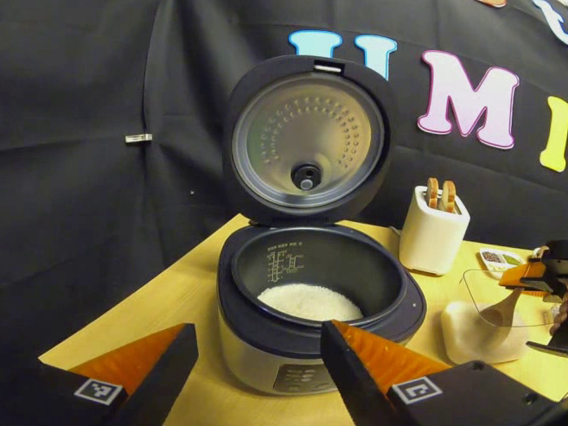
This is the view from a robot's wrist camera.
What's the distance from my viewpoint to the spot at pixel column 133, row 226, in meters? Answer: 0.886 meters
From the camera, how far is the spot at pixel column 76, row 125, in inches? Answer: 22.7 inches
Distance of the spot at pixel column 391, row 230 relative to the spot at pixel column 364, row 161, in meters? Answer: 0.478 meters
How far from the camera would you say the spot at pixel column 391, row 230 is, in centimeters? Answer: 78.5 centimeters
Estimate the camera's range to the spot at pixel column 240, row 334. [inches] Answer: 8.5 inches
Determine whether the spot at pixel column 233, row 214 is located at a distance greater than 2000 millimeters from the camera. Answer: Nope
